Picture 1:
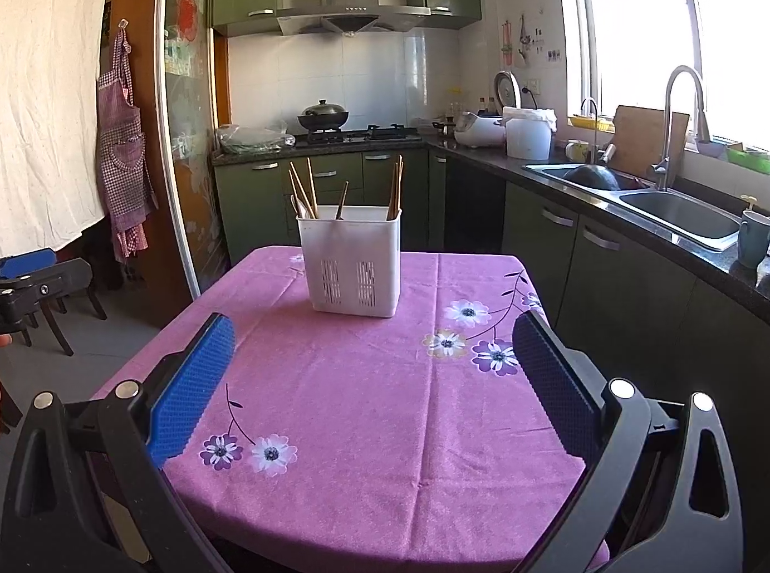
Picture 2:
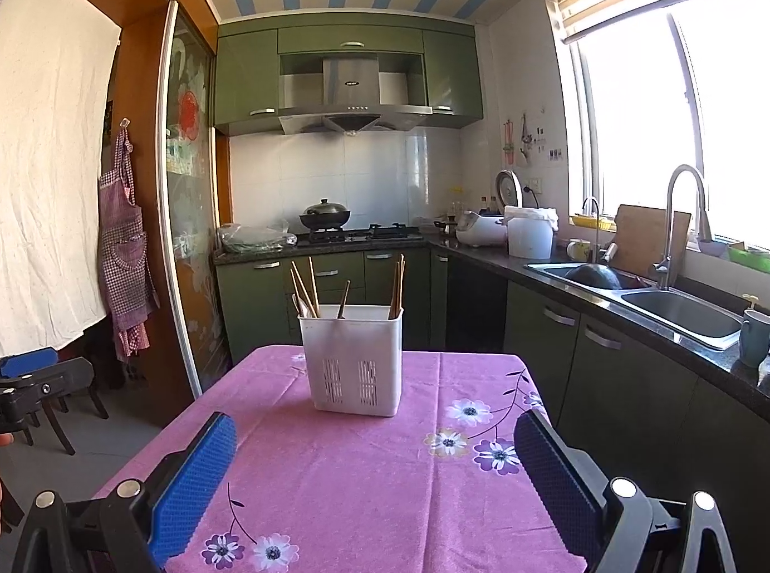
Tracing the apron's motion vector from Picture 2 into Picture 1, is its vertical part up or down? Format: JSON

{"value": "up"}

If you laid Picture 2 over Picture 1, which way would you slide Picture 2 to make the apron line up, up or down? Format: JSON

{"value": "up"}

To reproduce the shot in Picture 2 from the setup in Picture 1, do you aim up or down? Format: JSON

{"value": "up"}

